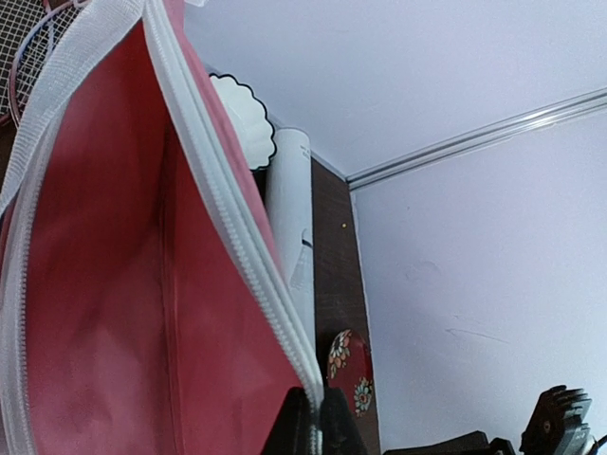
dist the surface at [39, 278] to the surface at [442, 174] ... 0.719m
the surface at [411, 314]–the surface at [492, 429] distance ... 0.306m
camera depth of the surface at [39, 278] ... 0.129m
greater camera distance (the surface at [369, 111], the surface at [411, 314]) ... the surface at [411, 314]
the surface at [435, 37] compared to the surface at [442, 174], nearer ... the surface at [435, 37]
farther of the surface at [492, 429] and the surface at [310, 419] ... the surface at [492, 429]
